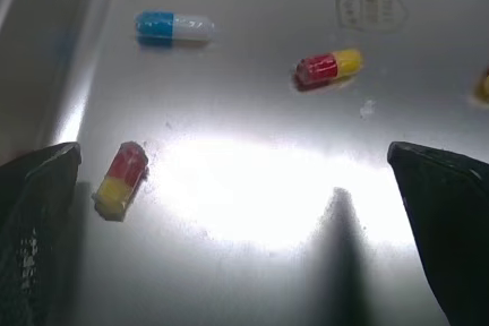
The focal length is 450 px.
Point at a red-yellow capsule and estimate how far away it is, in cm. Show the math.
Position in the image: (119, 179)
Opposite edges: (103, 216), (141, 147)
Apparent span = sqrt((141 - 103)^2 + (216 - 147)^2) = 79 px
Real span ≈ 1.9 cm
Distance from the camera = focal length * real span / apparent span = 450 * 1.9 / 79 = 10.8 cm
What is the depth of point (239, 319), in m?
0.100
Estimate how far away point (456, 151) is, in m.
0.122
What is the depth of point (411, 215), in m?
0.091
